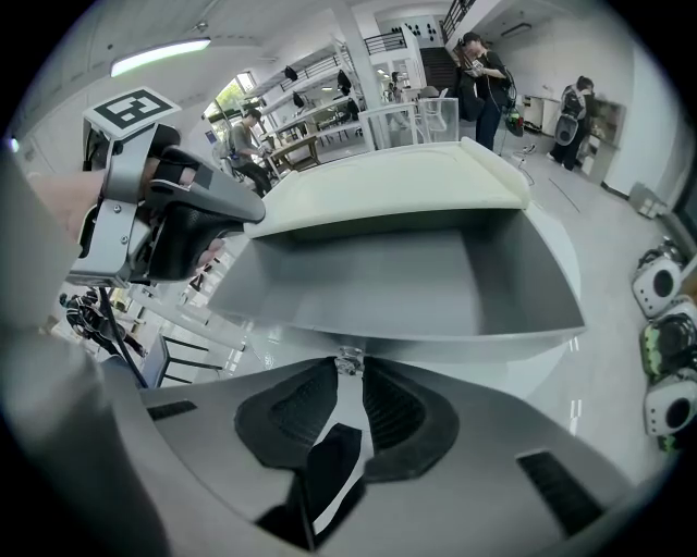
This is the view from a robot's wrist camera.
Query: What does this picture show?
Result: A wide-angle view from a gripper facing an open, empty grey box with a pale lid, with another hand-held gripper at the left and people standing in a bright workshop behind.
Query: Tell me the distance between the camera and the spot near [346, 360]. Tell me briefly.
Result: It's roughly 0.101 m from the lens.
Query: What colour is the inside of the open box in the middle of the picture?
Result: Grey
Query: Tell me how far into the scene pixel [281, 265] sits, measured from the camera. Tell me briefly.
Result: Looks like 0.197 m.
